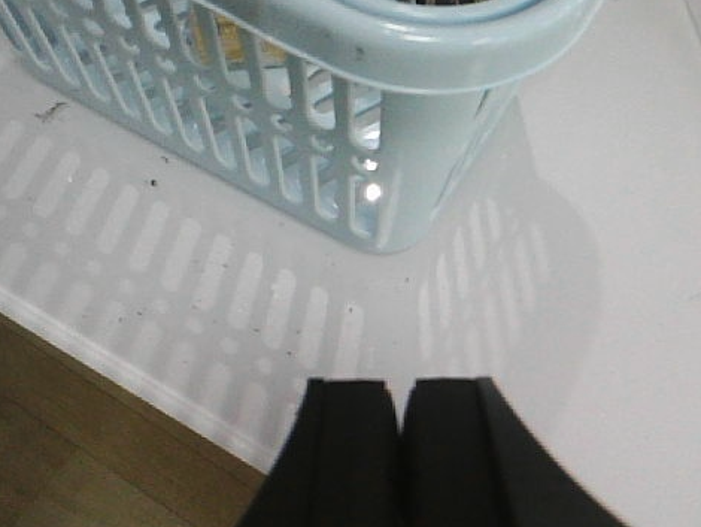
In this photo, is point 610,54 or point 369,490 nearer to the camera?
point 369,490

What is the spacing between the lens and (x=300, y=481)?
90 mm

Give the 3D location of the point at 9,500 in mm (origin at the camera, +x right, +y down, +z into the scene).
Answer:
(-471, 327, 1065)

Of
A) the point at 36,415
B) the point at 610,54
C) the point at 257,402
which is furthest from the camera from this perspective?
the point at 36,415

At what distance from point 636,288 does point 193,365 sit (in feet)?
0.74

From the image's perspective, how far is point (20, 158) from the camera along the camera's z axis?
0.40m

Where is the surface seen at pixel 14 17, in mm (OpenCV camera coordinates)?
(-163, -120, 364)

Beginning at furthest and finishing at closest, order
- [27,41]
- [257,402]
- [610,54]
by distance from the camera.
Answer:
[610,54] → [27,41] → [257,402]

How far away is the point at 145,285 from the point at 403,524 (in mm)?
302

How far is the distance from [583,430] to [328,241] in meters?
0.15

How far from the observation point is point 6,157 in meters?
0.40

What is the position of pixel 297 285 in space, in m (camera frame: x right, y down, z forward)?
(-0.026, 0.011, 0.370)

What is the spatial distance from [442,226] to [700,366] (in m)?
0.15

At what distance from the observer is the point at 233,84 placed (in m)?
0.30

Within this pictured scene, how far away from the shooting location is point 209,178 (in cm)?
39.7

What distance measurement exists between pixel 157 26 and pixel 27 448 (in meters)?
0.95

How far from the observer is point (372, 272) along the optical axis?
1.230ft

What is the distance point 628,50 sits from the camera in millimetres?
457

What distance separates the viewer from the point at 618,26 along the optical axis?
466mm

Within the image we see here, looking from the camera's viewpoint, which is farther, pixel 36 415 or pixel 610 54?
pixel 36 415

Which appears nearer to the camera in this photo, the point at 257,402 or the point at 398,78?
the point at 398,78

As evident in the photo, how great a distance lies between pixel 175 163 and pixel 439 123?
190mm

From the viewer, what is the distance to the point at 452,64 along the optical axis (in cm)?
20.2
